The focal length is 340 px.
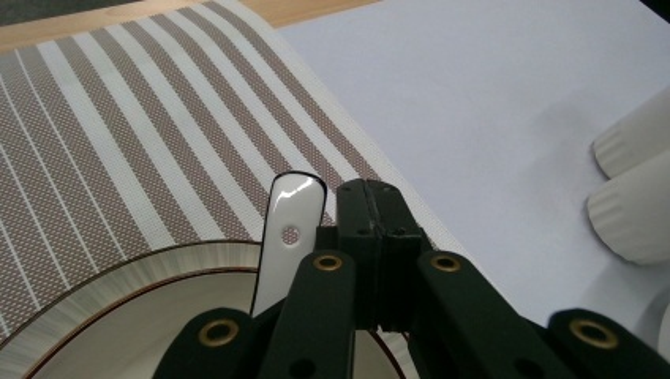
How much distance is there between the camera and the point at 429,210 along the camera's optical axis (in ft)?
0.728

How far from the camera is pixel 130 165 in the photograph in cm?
19.1

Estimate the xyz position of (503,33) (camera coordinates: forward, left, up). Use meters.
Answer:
(0.339, -0.167, 0.155)

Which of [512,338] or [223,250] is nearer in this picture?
[512,338]

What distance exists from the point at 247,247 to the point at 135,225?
0.069 metres

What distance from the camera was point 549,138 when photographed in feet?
0.926

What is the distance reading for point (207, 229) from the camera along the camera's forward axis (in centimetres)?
18.4

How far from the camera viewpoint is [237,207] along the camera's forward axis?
194 mm

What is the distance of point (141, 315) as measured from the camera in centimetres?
10.4

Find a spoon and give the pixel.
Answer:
(288, 229)

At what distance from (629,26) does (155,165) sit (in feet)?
1.753

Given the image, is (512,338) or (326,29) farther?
(326,29)

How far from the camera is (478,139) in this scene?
0.262 meters

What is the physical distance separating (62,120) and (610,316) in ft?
1.154

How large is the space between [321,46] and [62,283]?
0.226 meters

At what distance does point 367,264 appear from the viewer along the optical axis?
0.266 feet

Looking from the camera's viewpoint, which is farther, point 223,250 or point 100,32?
point 100,32

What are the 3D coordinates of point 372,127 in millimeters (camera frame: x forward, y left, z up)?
(244, -26, 45)
